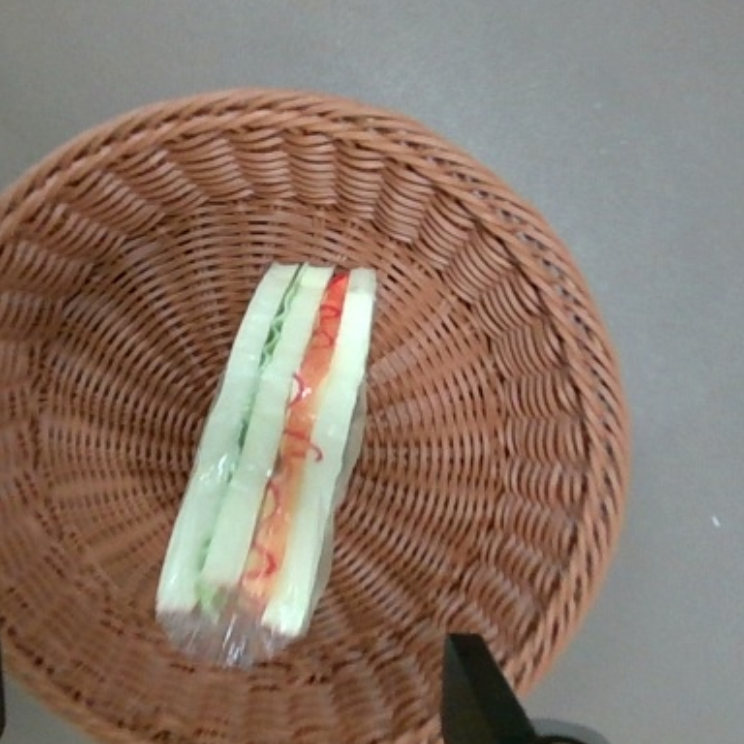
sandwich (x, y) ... [276, 462]
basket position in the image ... [47, 415]
